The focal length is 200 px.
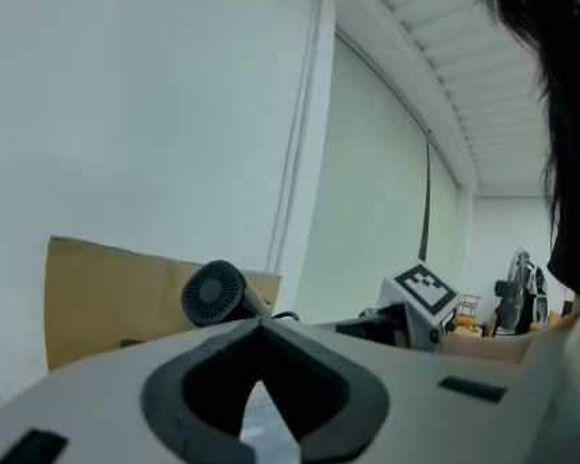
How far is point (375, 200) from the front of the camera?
1.24m

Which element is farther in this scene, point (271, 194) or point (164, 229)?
point (271, 194)

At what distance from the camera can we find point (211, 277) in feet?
0.64

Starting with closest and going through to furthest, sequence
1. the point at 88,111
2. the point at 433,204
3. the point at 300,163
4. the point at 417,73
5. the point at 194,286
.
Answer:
1. the point at 194,286
2. the point at 88,111
3. the point at 300,163
4. the point at 417,73
5. the point at 433,204

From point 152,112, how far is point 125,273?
39.7 centimetres

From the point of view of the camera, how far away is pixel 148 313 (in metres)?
0.39

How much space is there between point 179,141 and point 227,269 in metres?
0.41

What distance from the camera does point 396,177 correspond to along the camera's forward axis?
1424 millimetres

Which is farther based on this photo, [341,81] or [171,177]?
[341,81]

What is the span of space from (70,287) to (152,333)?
0.22 meters

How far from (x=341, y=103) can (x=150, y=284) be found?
1.22 m

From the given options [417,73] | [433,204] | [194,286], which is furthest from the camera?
[433,204]

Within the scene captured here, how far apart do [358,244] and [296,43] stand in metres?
1.03

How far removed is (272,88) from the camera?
592 mm

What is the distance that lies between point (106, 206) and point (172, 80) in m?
0.37

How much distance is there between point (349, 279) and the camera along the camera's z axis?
1.14 meters

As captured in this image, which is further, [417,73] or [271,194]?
[417,73]

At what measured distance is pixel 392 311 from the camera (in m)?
0.17

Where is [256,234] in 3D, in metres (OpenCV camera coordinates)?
(-0.098, 0.008, 0.588)

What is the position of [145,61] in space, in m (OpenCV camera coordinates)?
(-0.362, -0.449, 0.347)

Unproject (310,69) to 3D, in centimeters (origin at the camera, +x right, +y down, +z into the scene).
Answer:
(10.0, -63.5, 67.6)

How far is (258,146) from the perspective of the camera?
0.57 meters

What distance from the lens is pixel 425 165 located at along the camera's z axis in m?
1.84
